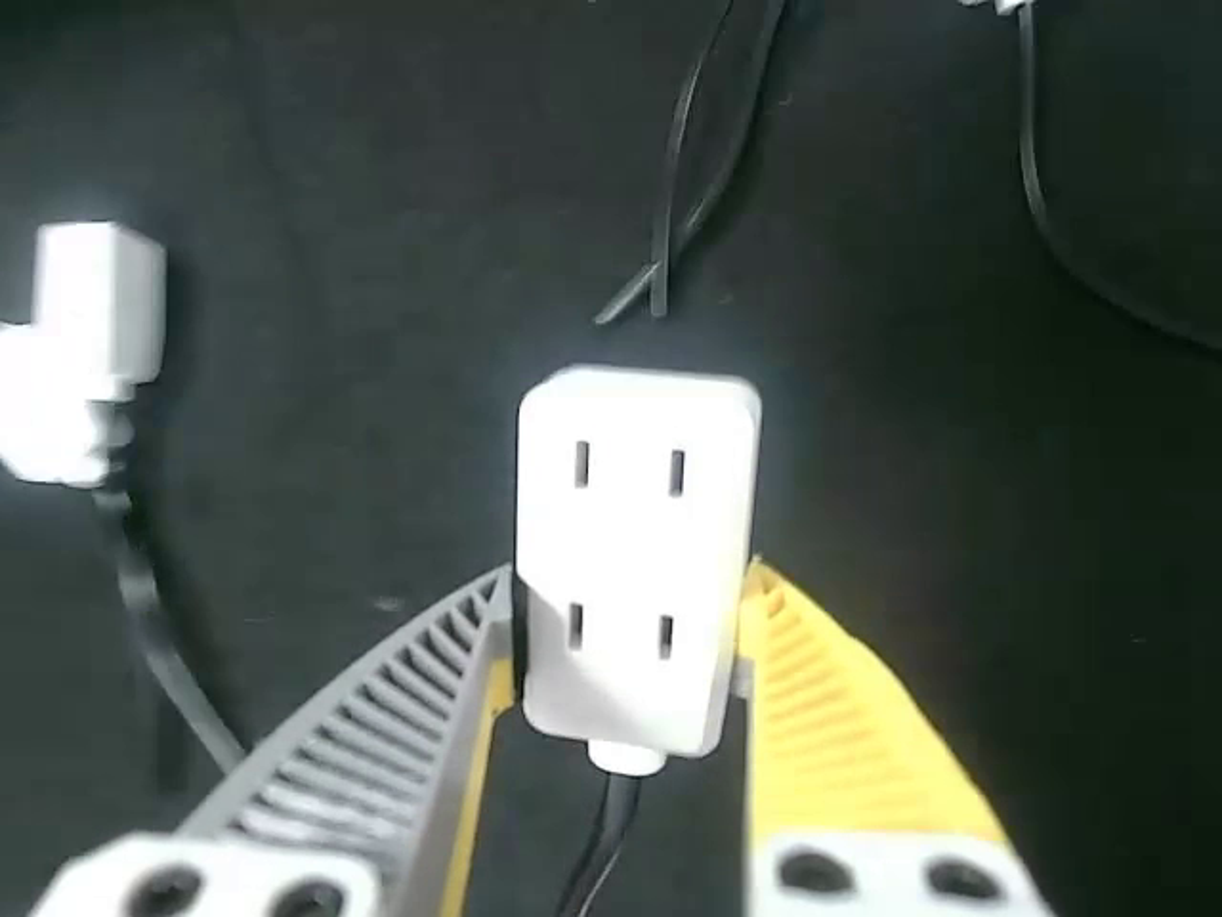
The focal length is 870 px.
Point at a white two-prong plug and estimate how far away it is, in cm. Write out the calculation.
Location: (90, 344)
Opposite edges: (77, 486), (85, 224)
Apparent size = sqrt((85 - 77)^2 + (486 - 224)^2) = 262 px
True size ≈ 8.5 cm
Depth = focal length * true size / apparent size = 870 * 8.5 / 262 = 28.2 cm
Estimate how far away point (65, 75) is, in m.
0.32
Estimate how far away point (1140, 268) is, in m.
0.25
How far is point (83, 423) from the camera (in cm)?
28.3
